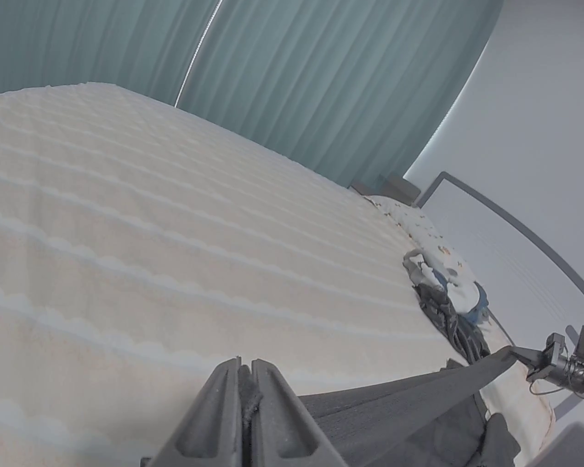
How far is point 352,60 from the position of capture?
4.400 ft

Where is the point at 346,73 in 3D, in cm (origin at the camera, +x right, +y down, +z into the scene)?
(38.2, -101.8, 138.3)

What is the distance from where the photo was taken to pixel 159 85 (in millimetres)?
1125

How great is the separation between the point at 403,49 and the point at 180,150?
170.4cm

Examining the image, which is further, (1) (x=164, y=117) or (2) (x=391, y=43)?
(2) (x=391, y=43)

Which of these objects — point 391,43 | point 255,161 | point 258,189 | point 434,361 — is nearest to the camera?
point 434,361

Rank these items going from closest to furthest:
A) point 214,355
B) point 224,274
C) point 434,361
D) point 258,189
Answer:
point 214,355 < point 224,274 < point 434,361 < point 258,189

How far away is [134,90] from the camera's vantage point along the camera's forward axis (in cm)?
109.3

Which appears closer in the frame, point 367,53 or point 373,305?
point 373,305

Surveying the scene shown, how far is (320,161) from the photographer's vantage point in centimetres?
168.8

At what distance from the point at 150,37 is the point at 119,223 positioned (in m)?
1.43

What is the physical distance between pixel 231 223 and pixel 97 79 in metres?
1.51

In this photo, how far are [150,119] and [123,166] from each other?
401mm

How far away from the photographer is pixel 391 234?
1013 millimetres

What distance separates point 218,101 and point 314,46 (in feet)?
2.24

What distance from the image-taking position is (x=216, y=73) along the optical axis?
1193 mm

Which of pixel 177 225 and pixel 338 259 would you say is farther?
pixel 338 259

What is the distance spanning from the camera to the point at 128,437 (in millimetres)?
95

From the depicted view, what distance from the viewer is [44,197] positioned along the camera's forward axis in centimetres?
18.3

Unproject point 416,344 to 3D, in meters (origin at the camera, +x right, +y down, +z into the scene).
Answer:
(0.238, 0.200, 0.403)

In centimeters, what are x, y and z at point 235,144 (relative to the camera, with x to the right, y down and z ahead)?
(-21.0, -35.1, 88.2)

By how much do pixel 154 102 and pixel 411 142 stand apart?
1.81m

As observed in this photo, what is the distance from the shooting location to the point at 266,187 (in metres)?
0.62
